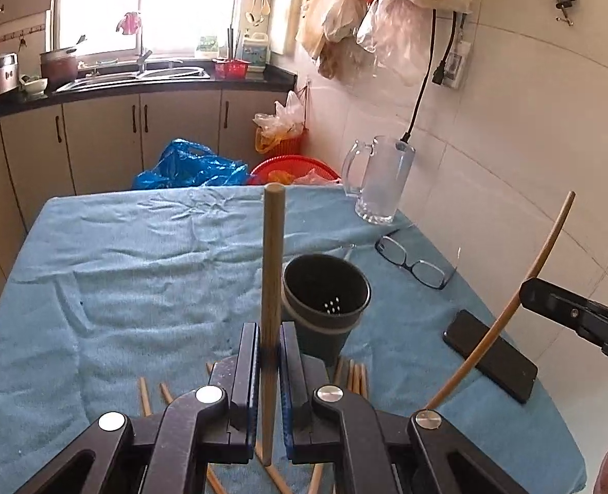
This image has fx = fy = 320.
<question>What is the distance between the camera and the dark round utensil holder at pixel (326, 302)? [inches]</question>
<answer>12.5 inches</answer>
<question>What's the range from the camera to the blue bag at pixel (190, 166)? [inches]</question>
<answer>33.4 inches</answer>
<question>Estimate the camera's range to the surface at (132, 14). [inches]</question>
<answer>42.8 inches</answer>
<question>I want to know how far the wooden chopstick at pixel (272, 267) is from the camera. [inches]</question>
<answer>3.9 inches</answer>
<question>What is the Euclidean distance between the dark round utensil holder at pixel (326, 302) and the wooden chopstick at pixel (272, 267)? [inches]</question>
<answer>8.9 inches</answer>
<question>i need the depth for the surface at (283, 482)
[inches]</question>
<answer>8.3 inches</answer>
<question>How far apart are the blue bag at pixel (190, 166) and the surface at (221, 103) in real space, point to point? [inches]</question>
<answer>23.8 inches</answer>
